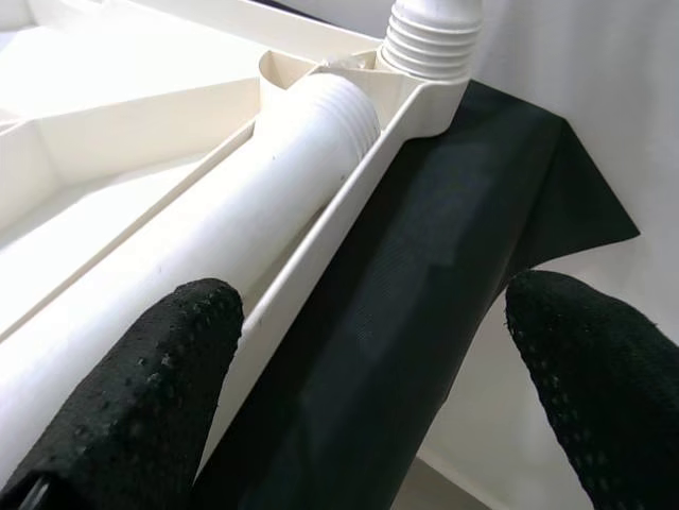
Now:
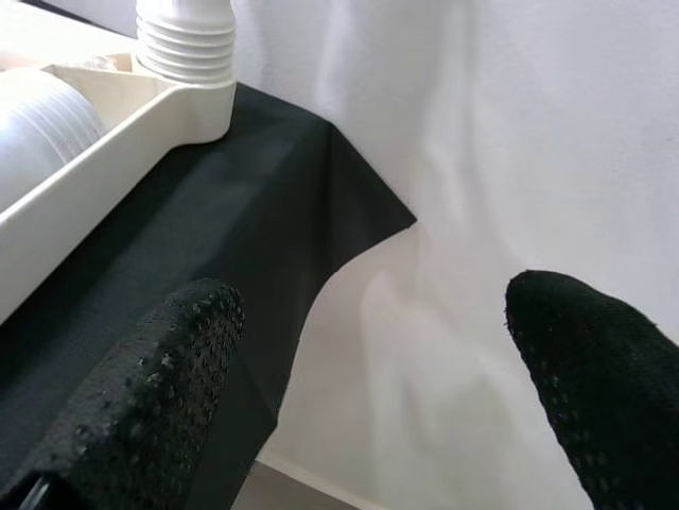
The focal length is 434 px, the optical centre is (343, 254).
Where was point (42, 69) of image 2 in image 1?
[319, 70]
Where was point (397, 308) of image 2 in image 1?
hidden
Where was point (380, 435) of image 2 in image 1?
hidden
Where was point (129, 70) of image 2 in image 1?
[375, 68]
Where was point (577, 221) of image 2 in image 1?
out of view
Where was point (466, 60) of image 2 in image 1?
out of view
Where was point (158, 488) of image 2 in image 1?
on the gripper
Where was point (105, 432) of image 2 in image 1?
on the gripper
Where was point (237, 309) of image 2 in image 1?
on the gripper
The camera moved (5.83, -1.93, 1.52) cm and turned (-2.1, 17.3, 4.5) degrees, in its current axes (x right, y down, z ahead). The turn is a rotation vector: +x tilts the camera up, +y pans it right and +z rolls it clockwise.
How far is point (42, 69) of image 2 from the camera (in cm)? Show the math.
Same point in image 1: (319, 70)
Lens distortion: small
Without the rotation = (319, 70) rotated by (2.1, -17.3, -4.5) degrees = (163, 45)
Parallax in x = 163 - 42 = 121 px
Pixels from centre = 163 - 343 = -180 px
Depth = (focal length * move right - pixels from centre * move ahead) / parallax = (434 * 5.83 - (-180) * 1.52) / 121 = (2530.22 - (-273.6)) / 121 = 2803.82 / 121 = 23.2 cm
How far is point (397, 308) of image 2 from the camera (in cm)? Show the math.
Same point in image 1: hidden, so can't triangulate
Depth by eye ~ 41.7 cm
